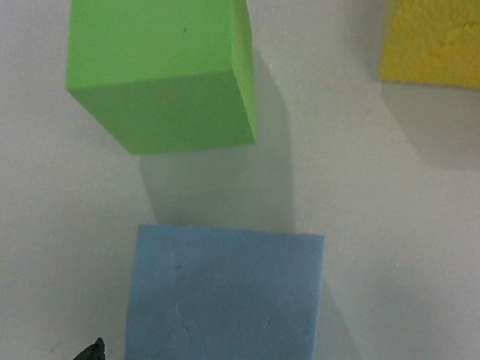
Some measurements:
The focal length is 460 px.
To drop the bright green foam cube at (163,55) out of the shot soonest, which way should the camera pan, left or right? right
Is a rightward move in the image the correct choice for getting from the yellow foam cube at (477,21) to the bright green foam cube at (163,55)? no
Should I tell a person facing the camera to turn to their right from the yellow foam cube at (477,21) to find the matte pale-blue foam cube at (220,328)? yes
